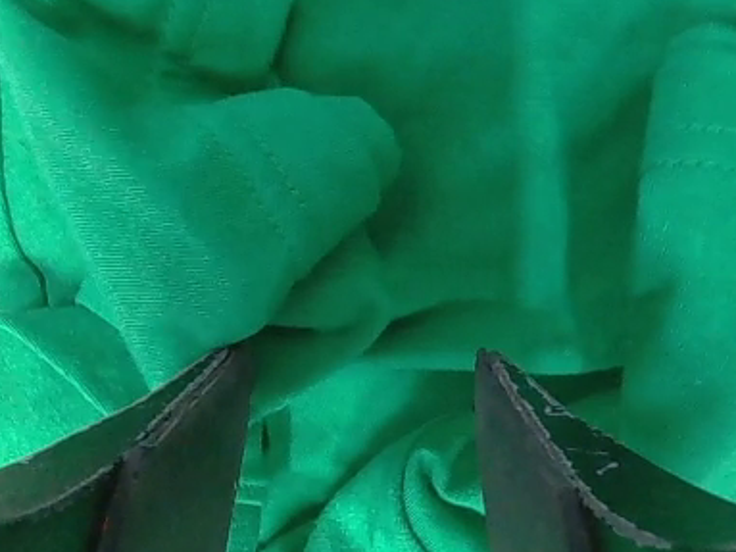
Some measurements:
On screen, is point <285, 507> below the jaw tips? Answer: yes
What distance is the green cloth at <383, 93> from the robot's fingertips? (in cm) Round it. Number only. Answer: 6
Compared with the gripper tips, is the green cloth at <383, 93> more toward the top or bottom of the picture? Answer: top
